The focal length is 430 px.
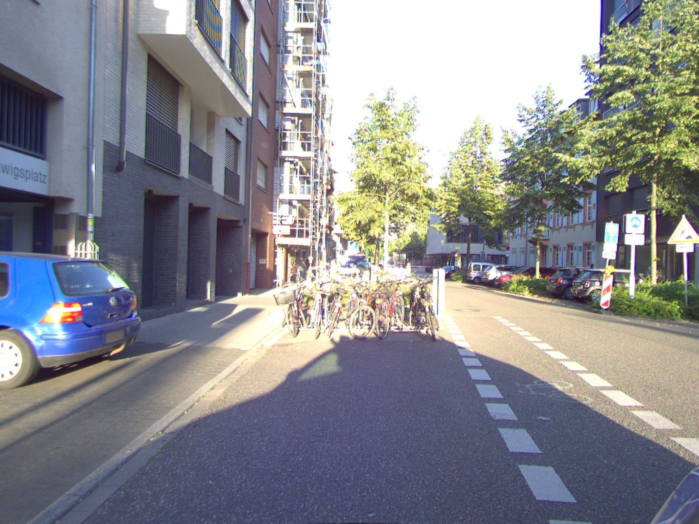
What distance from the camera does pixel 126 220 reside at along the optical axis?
8.67 m

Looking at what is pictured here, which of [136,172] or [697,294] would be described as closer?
[136,172]

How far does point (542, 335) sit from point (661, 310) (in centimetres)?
686

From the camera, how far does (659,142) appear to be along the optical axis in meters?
14.1

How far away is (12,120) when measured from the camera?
618 cm

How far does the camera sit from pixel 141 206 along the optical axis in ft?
30.2

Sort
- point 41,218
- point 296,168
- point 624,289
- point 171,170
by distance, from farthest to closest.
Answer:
point 296,168
point 624,289
point 171,170
point 41,218

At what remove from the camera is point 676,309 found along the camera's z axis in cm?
1250

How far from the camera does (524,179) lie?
25251 millimetres

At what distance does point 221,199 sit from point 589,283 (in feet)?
47.5

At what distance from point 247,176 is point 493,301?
10.5 m

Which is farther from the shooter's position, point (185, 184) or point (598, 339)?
point (185, 184)

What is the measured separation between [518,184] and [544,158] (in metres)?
2.89

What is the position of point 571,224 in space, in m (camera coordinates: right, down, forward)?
(16.73, -2.76, 32.37)

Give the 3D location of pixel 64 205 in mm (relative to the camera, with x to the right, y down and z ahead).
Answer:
(-4638, -891, 7125)

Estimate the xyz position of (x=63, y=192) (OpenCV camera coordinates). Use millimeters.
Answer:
(-4482, -1046, 6852)

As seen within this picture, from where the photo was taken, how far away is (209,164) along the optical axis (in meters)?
13.3

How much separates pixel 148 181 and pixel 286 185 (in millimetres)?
12405

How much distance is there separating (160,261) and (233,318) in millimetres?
2566

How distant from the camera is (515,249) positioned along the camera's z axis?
44706 millimetres

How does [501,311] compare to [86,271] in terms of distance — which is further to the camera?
[501,311]

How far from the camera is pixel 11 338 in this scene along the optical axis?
15.5ft

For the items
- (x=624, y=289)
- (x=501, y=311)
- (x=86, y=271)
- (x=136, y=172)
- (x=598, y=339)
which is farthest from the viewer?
(x=624, y=289)
